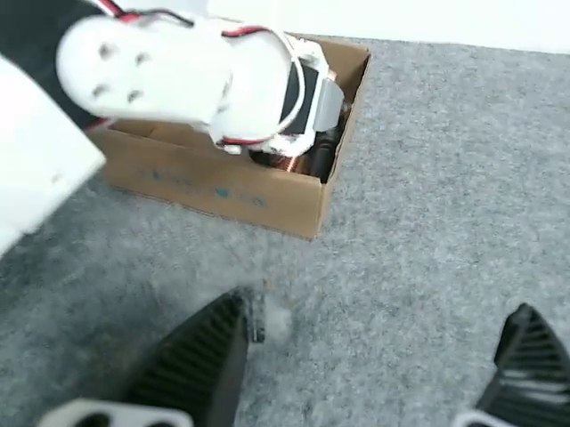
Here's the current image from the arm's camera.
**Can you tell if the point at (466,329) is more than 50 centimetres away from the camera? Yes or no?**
No.

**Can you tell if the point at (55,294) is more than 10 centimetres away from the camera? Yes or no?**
Yes.

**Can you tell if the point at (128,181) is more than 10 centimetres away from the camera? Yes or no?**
Yes.

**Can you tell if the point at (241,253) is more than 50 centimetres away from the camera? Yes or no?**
No.

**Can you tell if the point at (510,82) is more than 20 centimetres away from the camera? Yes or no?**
Yes.

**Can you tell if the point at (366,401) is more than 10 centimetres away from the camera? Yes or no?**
Yes.

